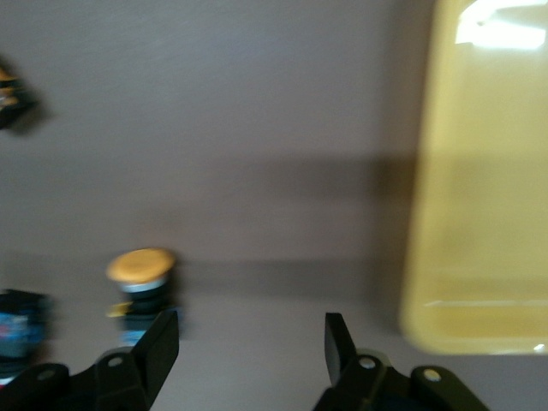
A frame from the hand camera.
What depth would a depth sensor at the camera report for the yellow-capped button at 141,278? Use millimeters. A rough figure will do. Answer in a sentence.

The z-distance from the camera to the yellow-capped button at 141,278 is 227mm.

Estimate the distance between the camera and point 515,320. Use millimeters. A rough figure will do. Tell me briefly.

Along the camera's viewing axis, point 515,320 is 259mm out.

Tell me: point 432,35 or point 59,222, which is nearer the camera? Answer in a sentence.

Between point 432,35 and point 59,222, the lens is nearest to point 432,35.

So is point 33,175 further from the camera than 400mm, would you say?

No

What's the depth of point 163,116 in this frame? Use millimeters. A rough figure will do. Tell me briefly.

The estimated depth of point 163,116 from the camera is 223mm.

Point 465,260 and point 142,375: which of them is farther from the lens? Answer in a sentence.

Of point 465,260 and point 142,375, the one sitting further away is point 465,260.

